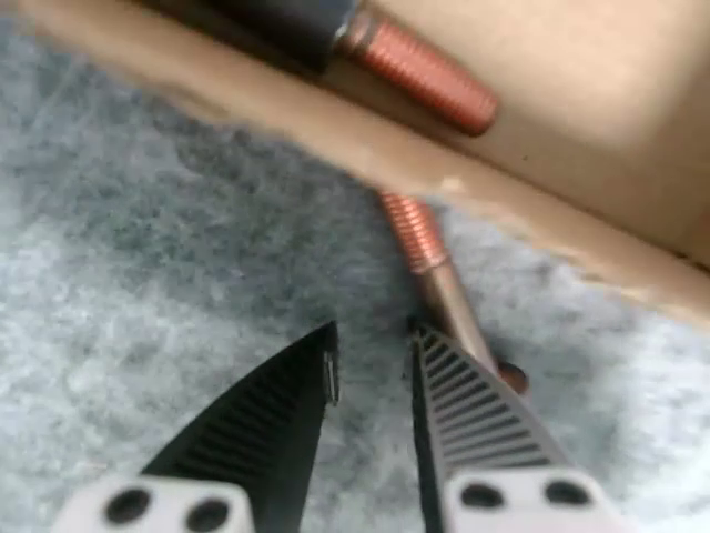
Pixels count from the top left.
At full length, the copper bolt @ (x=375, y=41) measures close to 3 centimeters.
